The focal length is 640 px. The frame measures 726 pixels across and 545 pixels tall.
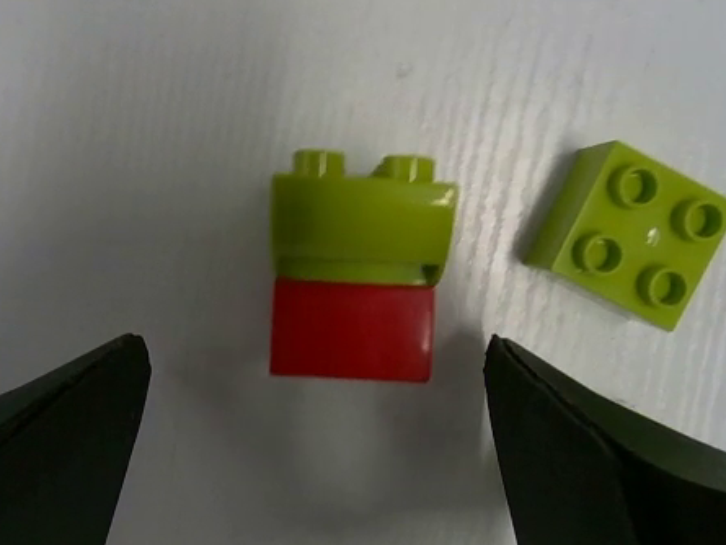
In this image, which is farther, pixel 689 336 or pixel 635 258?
pixel 689 336

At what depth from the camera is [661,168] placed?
137mm

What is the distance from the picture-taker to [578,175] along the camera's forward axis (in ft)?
0.487

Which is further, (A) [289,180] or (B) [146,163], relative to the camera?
(B) [146,163]

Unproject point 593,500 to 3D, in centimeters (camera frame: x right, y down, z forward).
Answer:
(3.2, 3.1, 8.8)

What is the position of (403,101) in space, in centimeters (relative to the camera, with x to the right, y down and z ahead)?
(0.9, -4.0, 15.2)

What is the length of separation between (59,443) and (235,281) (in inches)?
2.38

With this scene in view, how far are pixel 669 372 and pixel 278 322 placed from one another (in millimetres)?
101

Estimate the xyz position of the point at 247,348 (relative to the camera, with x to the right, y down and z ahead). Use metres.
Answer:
(-0.028, 0.018, 0.155)

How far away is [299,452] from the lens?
157 millimetres

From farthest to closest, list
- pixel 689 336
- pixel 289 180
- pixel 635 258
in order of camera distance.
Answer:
1. pixel 689 336
2. pixel 635 258
3. pixel 289 180

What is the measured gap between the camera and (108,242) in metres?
0.151

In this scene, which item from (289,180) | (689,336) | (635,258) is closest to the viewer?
(289,180)

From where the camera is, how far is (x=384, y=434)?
0.158 m

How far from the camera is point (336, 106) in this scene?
0.496 feet

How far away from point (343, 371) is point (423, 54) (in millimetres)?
77

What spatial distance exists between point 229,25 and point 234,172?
3.4 cm

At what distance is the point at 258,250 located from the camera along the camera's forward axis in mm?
153

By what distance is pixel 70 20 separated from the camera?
0.147 m

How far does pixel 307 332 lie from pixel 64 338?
0.068 meters

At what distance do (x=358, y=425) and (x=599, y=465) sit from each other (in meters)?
0.080

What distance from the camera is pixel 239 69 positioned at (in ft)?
0.490
